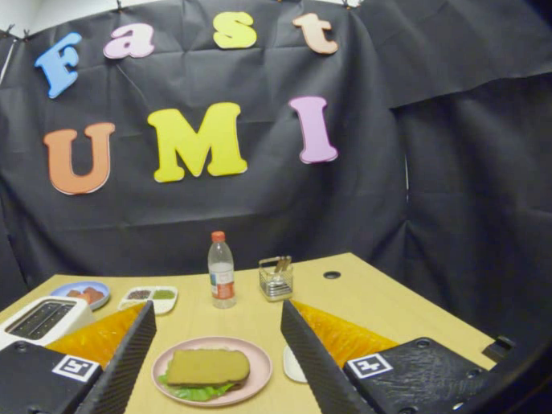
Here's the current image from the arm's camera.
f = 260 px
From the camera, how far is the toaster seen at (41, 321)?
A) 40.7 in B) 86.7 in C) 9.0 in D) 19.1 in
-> C) 9.0 in
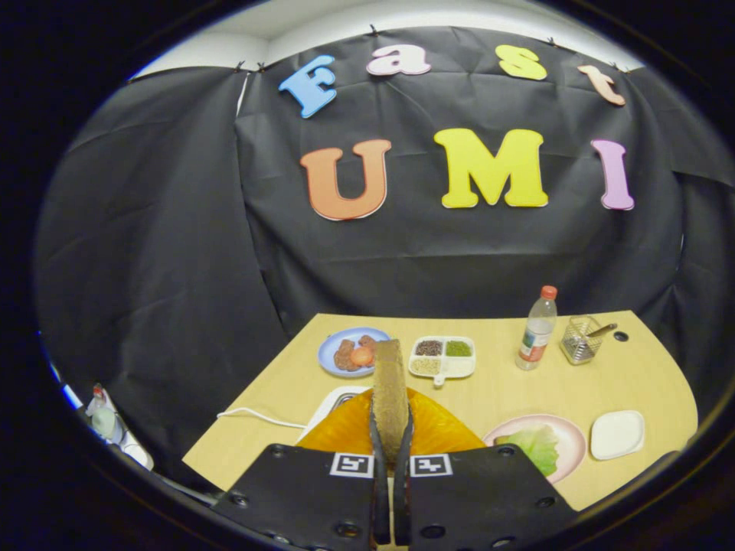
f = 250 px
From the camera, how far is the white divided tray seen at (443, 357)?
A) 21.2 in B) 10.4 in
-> A) 21.2 in
